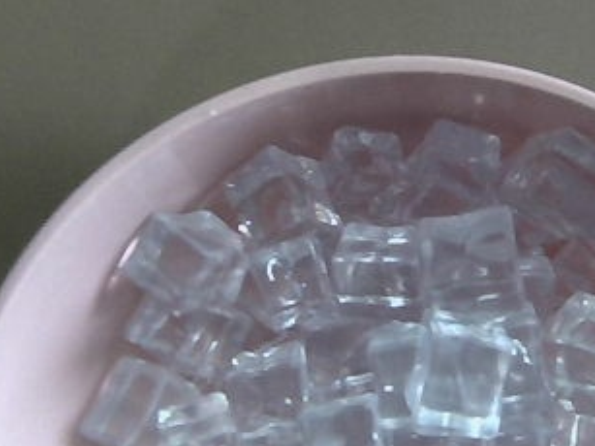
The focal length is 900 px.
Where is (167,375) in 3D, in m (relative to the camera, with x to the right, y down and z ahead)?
(-0.035, 0.042, 0.255)

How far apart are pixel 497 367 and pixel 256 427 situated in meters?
0.072

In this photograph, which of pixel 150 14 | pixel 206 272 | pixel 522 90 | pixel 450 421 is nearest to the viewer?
pixel 522 90

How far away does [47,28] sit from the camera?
0.293 m

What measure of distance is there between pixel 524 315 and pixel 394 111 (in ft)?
0.203

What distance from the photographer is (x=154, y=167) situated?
0.203m

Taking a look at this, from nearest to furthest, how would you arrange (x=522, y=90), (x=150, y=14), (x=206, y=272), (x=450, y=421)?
(x=522, y=90)
(x=450, y=421)
(x=206, y=272)
(x=150, y=14)

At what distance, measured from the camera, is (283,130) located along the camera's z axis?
23.0 centimetres

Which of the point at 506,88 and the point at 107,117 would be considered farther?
the point at 107,117

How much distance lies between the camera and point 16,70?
0.972 ft

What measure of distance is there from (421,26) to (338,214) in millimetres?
76

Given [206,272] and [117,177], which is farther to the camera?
[206,272]

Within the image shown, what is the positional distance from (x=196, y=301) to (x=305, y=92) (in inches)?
2.96

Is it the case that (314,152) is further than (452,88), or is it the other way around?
(314,152)

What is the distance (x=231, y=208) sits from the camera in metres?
0.246

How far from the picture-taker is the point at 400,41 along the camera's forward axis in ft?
0.923

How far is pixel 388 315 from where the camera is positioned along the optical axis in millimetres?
236

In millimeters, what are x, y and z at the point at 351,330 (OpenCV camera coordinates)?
(15, 29, 240)

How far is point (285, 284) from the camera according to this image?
24.2cm

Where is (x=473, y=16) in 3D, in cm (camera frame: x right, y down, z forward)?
(5.6, -6.6, 27.8)

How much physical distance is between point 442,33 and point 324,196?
0.245ft

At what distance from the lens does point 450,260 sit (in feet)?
0.749

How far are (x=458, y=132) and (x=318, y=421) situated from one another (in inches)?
3.33
